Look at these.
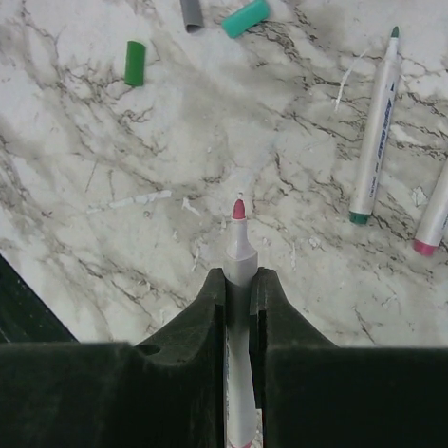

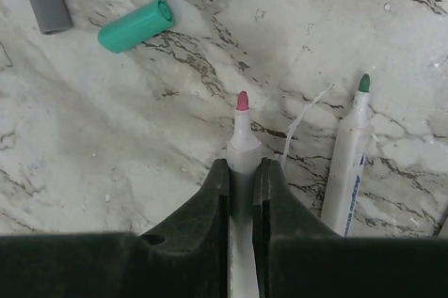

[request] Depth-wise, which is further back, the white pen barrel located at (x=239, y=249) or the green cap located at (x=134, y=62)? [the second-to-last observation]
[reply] The green cap.
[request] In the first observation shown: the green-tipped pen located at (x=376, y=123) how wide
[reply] About 13 millimeters.
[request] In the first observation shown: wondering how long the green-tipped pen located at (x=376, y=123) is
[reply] About 111 millimeters.
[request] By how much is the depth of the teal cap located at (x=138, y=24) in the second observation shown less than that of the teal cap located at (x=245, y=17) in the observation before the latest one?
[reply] 88 millimeters.
